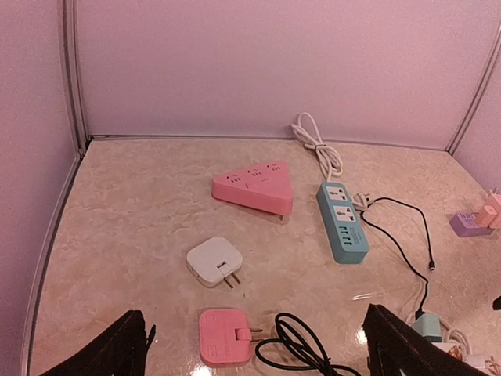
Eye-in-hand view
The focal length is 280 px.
If the image were spun half a turn in its own plane, would the pink square adapter at column 225, row 337 lie to the left or right of the teal strip at column 342, row 221?
=> right
Looking at the front of a transparency of this image, is the teal strip at column 342, row 221 on the right or left of the white square adapter at column 213, row 261?
=> right
Switching sharp focus from the pink triangular strip at column 254, row 186 to the pink square adapter at column 225, row 337, should the focus distance move nearer or farther?
=> nearer
